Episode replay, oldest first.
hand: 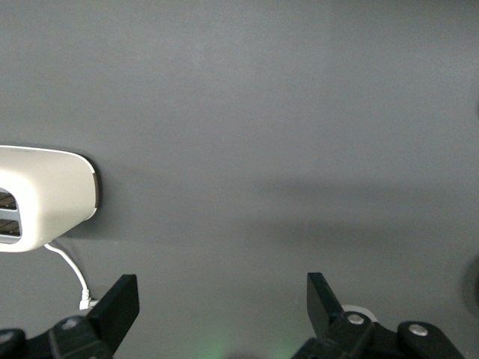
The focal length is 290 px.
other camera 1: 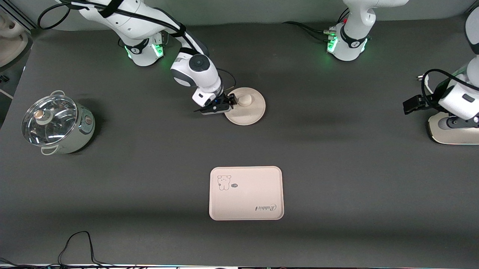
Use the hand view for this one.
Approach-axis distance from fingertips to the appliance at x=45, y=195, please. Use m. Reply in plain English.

The axial distance from the jaws to the appliance at x=45, y=195 is 0.258 meters.

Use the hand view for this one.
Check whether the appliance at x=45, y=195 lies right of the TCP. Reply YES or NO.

NO

